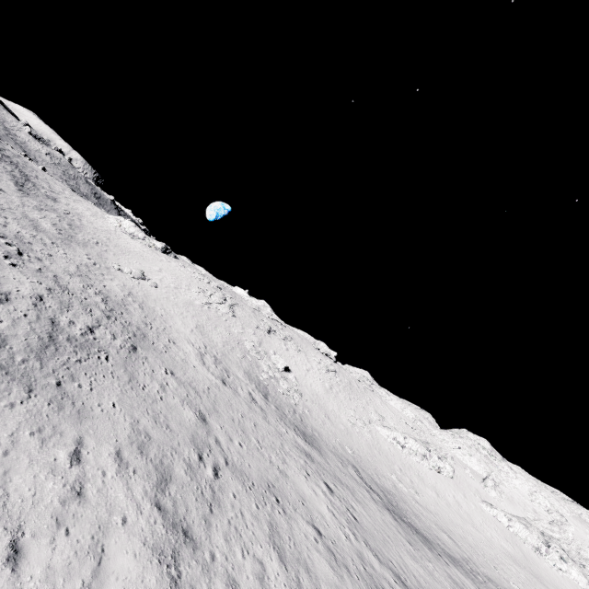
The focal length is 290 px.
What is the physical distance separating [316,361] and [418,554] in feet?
104

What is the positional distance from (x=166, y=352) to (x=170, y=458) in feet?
37.1

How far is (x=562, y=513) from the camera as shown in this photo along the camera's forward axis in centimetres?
4638

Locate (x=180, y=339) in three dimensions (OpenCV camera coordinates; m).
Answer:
(-10.89, 4.28, 28.22)

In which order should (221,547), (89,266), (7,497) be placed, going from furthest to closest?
1. (89,266)
2. (221,547)
3. (7,497)

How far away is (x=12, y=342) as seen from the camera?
478 inches

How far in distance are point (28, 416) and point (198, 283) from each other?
3998cm

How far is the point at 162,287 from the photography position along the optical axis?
38656mm

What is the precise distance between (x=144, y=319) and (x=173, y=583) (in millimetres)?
21355

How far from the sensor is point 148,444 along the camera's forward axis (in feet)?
40.9

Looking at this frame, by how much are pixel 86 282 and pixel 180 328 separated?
9.70 m

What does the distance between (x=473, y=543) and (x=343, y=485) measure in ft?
66.5

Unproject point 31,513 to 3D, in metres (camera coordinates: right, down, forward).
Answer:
(-6.80, 5.66, 7.62)

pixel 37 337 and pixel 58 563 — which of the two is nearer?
pixel 58 563

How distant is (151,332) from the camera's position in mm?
24359

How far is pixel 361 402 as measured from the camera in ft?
158

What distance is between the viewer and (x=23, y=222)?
27609mm

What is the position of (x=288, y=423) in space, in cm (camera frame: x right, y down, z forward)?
(-56, 1201, 2736)

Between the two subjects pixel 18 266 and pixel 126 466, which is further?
pixel 18 266

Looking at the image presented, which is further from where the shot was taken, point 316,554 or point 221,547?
point 316,554

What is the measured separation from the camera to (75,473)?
9305 mm

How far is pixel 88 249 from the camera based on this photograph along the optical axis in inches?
1344

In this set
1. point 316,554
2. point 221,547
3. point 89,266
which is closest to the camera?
point 221,547
